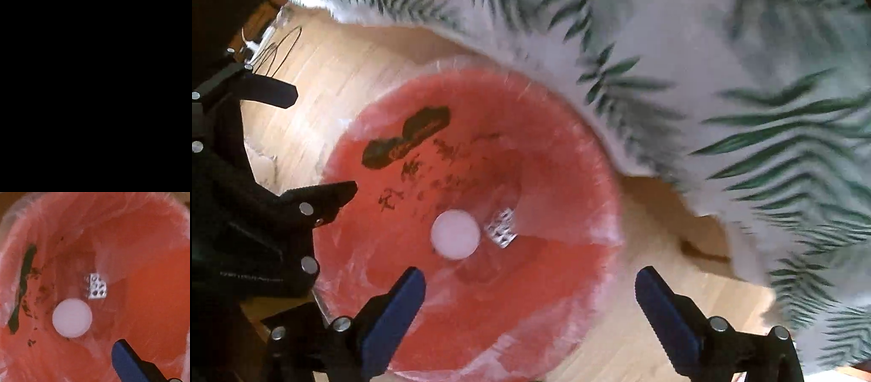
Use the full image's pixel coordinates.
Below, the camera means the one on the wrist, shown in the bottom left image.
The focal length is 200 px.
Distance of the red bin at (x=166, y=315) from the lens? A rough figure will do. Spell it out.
Thirty-two centimetres
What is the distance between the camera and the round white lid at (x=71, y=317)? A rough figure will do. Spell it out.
Thirty-nine centimetres
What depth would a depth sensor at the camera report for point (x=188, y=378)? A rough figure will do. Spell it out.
Twenty-four centimetres
